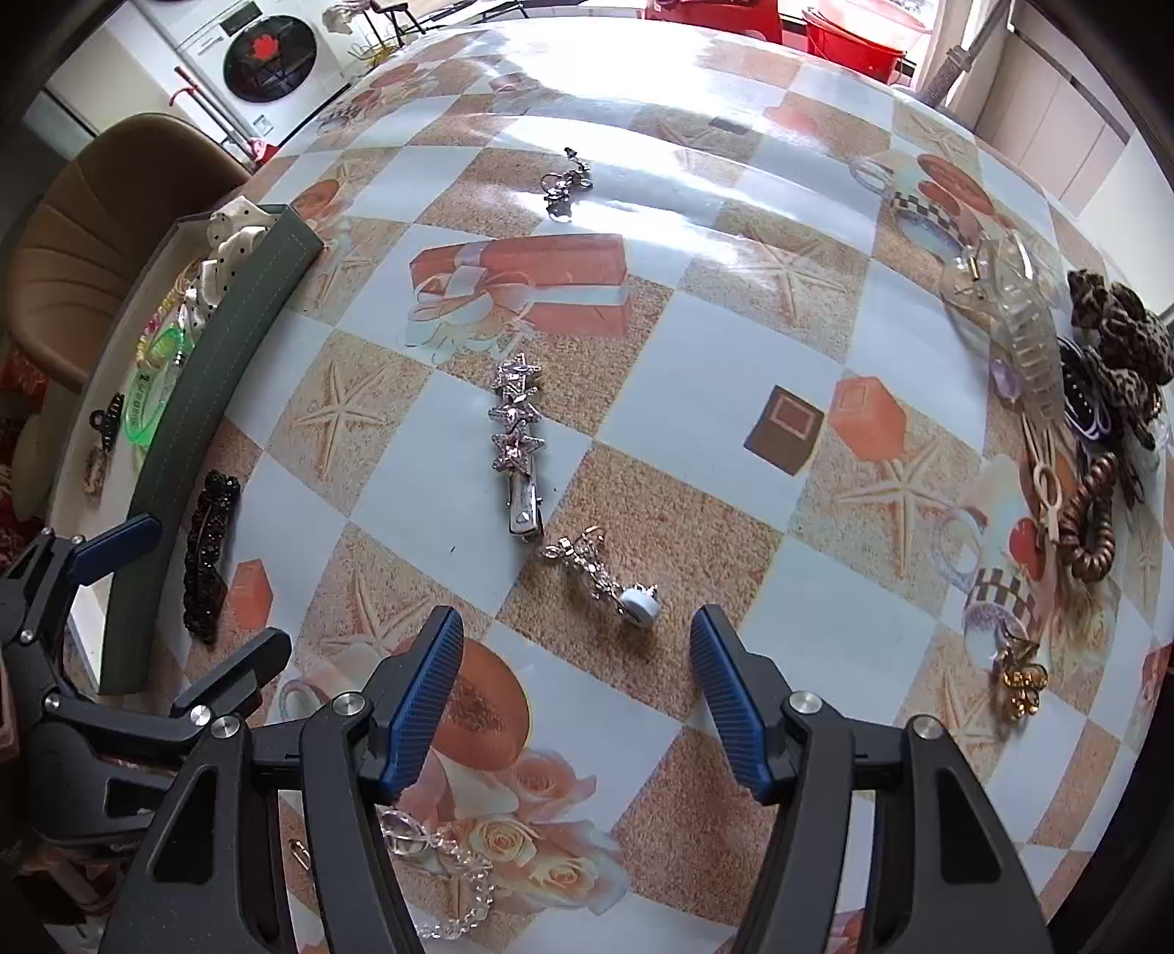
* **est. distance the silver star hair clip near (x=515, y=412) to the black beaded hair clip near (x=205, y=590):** 6.5 in
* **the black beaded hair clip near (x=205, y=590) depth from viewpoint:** 6.0 in
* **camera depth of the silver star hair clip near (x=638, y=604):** 4.6 in
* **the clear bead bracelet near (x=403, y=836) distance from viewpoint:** 4.8 in
